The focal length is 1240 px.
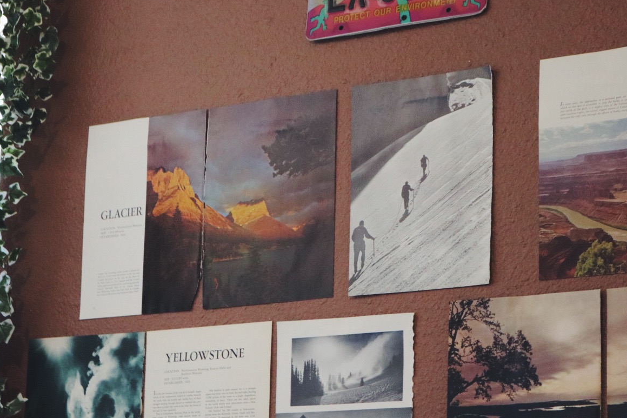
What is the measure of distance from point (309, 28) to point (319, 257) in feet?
1.74

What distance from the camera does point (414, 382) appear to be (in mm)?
2504

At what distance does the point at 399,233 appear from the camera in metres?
2.59

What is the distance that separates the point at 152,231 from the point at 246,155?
11.3 inches

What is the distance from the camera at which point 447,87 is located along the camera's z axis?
2.61 meters

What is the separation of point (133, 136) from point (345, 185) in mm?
570

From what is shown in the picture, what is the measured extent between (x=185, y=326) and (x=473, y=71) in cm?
85

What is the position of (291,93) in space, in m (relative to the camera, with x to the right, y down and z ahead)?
(-0.05, -0.26, 2.79)

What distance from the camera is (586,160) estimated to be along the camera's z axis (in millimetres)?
2448

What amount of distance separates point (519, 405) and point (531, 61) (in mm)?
703

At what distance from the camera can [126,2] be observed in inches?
120

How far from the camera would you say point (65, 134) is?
3.03 meters

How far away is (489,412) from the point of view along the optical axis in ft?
7.91

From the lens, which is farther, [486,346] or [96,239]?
[96,239]

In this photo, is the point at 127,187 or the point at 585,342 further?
the point at 127,187

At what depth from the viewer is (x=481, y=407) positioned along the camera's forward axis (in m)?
2.42

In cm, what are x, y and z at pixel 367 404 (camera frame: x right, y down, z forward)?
(11, 40, 252)

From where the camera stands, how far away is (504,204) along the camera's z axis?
8.23 feet

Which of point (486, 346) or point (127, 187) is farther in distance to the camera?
point (127, 187)

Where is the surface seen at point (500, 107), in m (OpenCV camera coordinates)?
(0.39, -0.21, 2.56)

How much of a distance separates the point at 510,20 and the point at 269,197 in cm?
65
